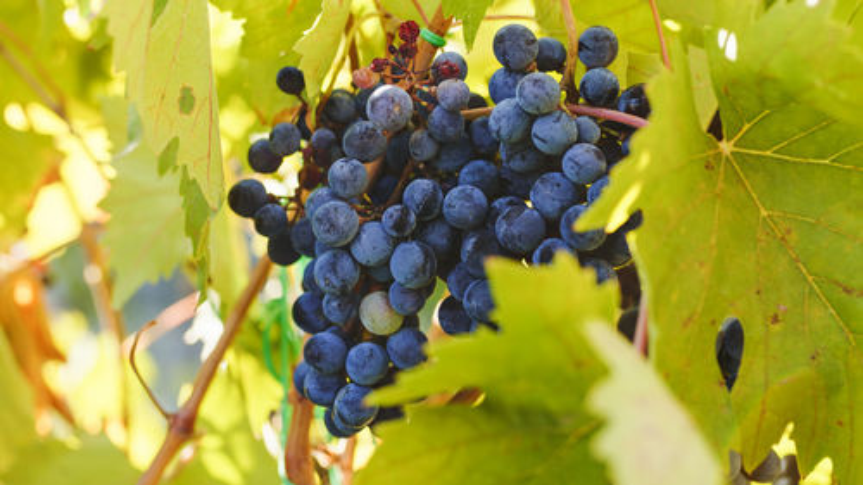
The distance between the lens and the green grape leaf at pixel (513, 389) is twelve inches.
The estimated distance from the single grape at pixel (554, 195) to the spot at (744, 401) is three inches.
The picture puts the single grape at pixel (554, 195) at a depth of thirteen inches.
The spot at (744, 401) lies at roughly thirteen inches from the camera.
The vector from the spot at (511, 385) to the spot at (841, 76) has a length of four inches.
